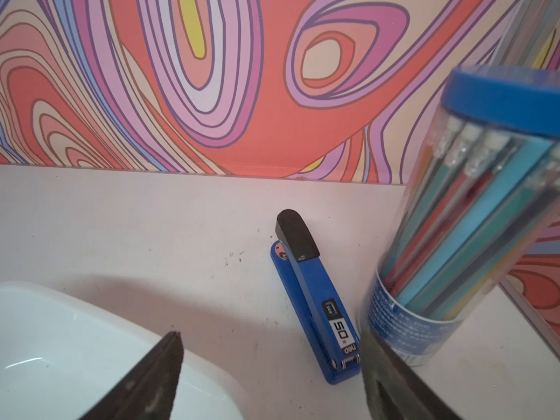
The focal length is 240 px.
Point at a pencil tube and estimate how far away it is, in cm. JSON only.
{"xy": [533, 149], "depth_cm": 9.4}
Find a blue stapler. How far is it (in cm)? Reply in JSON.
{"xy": [295, 254], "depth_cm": 23.5}
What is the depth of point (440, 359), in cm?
21.4
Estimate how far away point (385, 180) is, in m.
0.482
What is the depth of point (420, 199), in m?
0.141
